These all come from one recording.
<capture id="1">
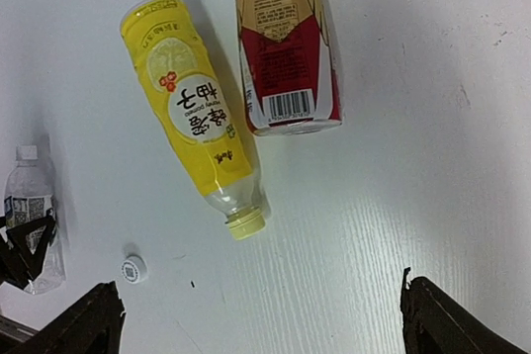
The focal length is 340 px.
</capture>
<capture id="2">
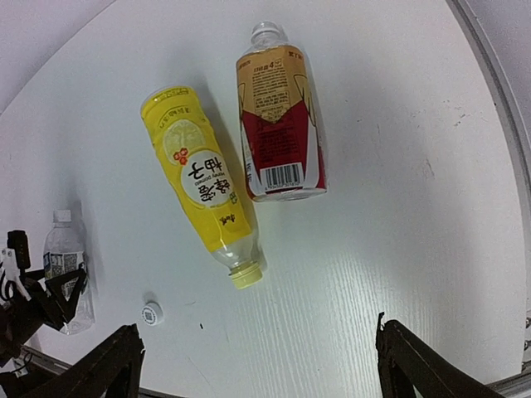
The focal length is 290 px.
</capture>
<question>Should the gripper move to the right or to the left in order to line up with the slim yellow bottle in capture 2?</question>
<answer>Left.</answer>
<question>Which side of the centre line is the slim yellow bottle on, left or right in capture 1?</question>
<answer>Left.</answer>
